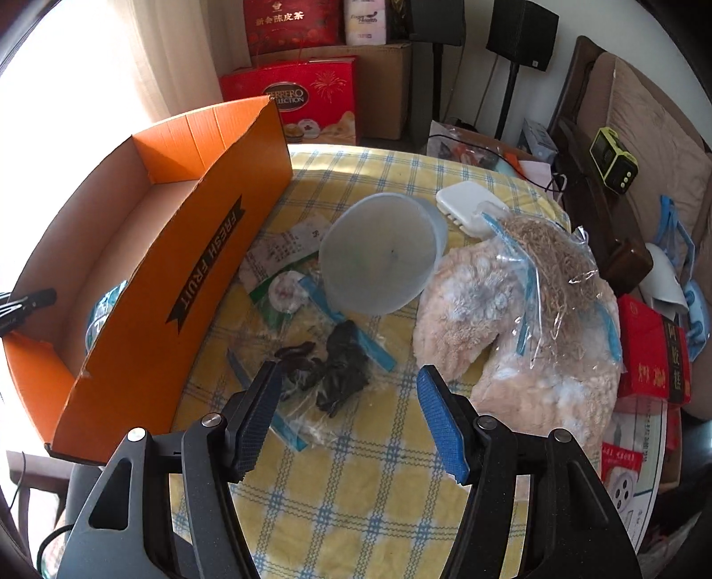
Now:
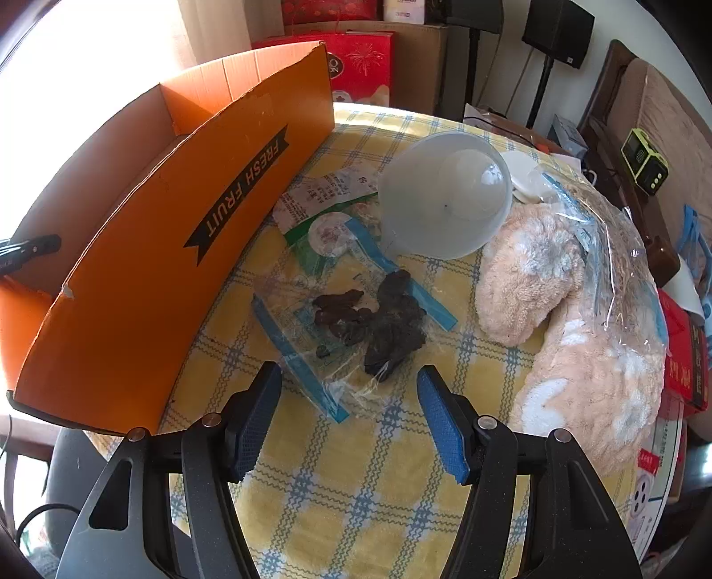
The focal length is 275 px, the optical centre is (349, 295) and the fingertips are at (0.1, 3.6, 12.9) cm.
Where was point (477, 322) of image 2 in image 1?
[415, 362]
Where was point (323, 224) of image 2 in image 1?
[280, 283]
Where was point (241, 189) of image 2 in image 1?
[206, 263]
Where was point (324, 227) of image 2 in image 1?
[281, 286]
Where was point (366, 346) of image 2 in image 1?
[318, 389]
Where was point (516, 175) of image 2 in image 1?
[462, 211]
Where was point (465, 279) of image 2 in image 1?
[407, 323]
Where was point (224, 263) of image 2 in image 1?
[200, 327]
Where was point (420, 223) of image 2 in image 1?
[358, 282]
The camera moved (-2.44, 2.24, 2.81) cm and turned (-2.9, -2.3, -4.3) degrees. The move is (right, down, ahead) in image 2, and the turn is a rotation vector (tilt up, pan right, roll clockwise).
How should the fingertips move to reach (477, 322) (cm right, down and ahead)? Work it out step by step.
Match in image 1: (415, 362)
Lens distortion: too large to triangulate
Depth by eye ≈ 14.3 cm
Right of the camera ≈ 7.3 cm
Down from the camera ≈ 1.5 cm
Offset = (right, down, depth) − fingertips = (7.3, 1.5, 14.3) − (0.1, 3.6, 12.9) = (7.2, -2.1, 1.4) cm
Between the fingers? no
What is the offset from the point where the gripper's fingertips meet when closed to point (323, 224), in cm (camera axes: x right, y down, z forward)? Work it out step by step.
Match in image 1: (280, 283)
Lens distortion: small
Corrected for the turn = (280, 283) rotated by (2.9, 2.3, 4.3) degrees = (293, 264)
Disparity in y = 264 − 224 = 40 px
Pixels from centre = 264 − 295 = -31 px
Depth = (focal length × move down − pixels from centre × move ahead) ÷ disparity = (275 × 2.24 − (-31) × 2.81) ÷ 40 = (616 − (-87.11)) ÷ 40 = 703.11 ÷ 40 = 17.6 cm
Right of the camera = (x − centre x) × depth ÷ focal length = (323 − 349) × 17.6 ÷ 275 = -1.7 cm
Down from the camera = (y − centre y) × depth ÷ focal length = (224 − 295) × 17.6 ÷ 275 = -4.5 cm
Offset = (right, down, depth) − fingertips = (-1.7, -4.5, 17.6) − (0.1, 3.6, 12.9) = (-1.8, -8.1, 4.7) cm
Between the fingers? no
